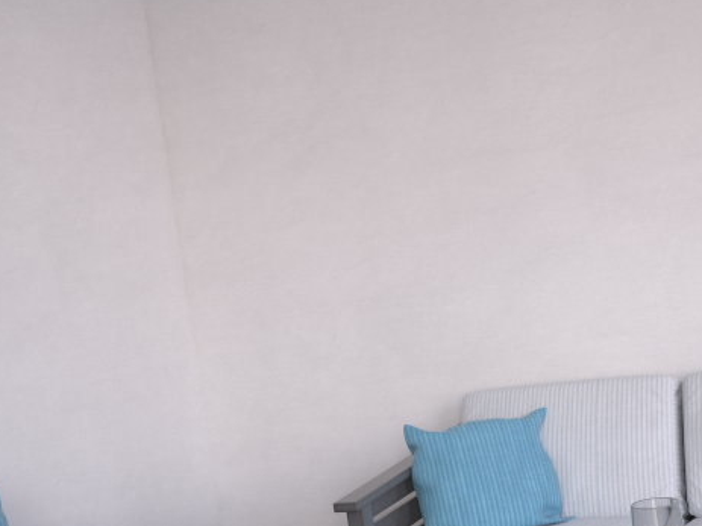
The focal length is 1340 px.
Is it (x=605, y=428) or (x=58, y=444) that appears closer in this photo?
(x=605, y=428)

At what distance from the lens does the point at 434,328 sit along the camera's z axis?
4.23 meters

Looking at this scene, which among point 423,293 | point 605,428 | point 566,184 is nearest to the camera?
point 605,428

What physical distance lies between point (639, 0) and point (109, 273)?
1862mm

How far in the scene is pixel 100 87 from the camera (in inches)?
174

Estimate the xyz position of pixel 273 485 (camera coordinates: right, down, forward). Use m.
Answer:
(-0.26, 0.75, 4.58)

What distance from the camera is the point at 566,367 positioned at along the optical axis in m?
4.03

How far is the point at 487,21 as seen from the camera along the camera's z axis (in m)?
4.06

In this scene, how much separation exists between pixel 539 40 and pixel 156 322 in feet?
5.19

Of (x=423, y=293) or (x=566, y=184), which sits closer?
(x=566, y=184)

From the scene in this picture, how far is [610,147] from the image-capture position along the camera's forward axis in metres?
3.90

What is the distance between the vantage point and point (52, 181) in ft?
13.7

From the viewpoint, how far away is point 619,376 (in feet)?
13.0

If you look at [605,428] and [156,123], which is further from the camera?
[156,123]

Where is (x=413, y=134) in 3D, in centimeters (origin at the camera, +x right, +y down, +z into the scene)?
(20, -41, 421)

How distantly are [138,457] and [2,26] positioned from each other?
141 cm

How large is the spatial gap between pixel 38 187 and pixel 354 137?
99 centimetres

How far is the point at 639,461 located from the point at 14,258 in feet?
6.20

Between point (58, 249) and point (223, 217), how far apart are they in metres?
0.64

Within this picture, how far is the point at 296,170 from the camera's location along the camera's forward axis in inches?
174

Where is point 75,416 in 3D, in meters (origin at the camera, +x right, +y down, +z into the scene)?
(-0.84, 0.46, 4.13)

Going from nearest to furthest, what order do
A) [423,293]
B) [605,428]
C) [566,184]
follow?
[605,428] < [566,184] < [423,293]

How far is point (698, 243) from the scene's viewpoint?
3801mm
